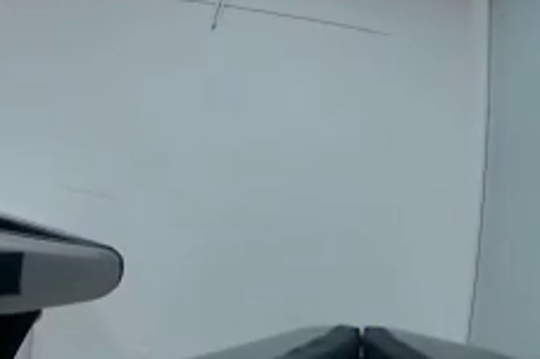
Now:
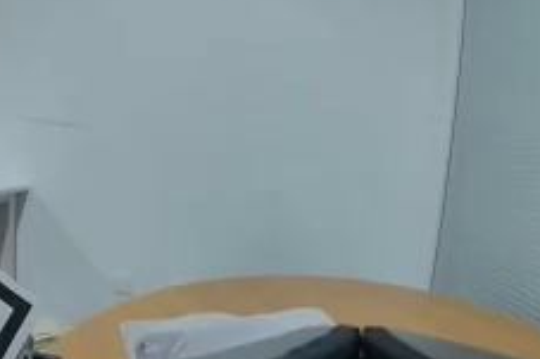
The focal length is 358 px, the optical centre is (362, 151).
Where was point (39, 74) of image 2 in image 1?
[75, 146]
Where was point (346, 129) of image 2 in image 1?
[373, 209]
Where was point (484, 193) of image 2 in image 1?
[518, 275]
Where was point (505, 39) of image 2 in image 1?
[532, 111]
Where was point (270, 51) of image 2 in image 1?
[297, 131]
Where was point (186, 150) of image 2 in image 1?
[212, 228]
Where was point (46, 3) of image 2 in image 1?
[86, 79]
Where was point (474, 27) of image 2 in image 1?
[500, 101]
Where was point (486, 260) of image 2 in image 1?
[523, 348]
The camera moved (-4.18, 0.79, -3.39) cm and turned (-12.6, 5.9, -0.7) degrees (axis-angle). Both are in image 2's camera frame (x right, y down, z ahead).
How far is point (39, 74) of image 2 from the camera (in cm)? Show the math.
Match in image 1: (75, 146)
Lens distortion: too large to triangulate
Depth by eye: about 132.7 cm
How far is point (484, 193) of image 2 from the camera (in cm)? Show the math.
Match in image 1: (518, 275)
Lens distortion: too large to triangulate
Depth by eye: about 123.1 cm
